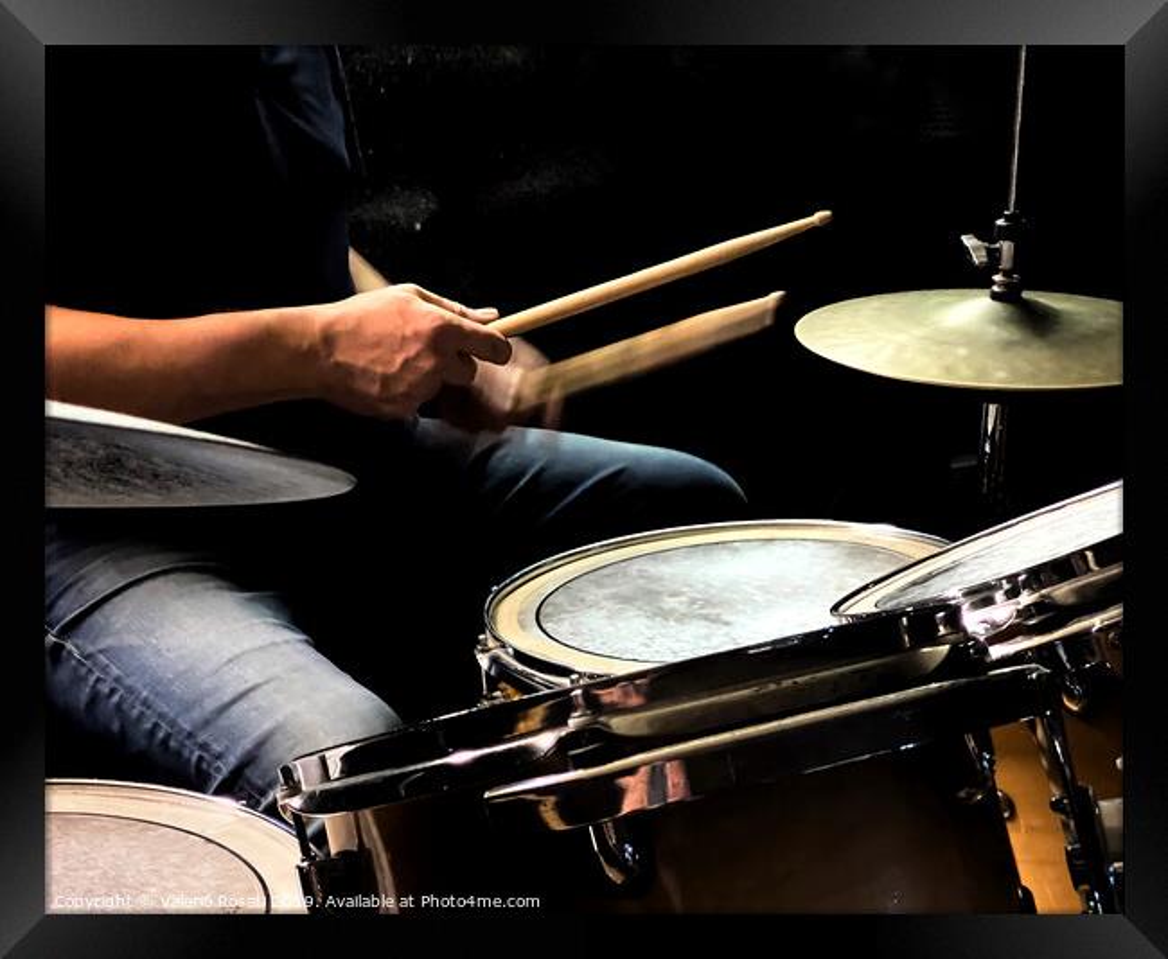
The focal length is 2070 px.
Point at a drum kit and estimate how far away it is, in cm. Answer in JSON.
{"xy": [683, 679], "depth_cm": 123.5}
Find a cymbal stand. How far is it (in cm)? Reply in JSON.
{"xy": [1001, 293], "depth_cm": 156.6}
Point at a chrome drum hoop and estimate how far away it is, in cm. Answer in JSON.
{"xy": [1005, 597], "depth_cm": 128.5}
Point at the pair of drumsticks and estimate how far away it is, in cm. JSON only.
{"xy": [654, 340], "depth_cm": 162.0}
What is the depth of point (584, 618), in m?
1.54
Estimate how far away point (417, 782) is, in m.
1.24
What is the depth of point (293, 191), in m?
1.57
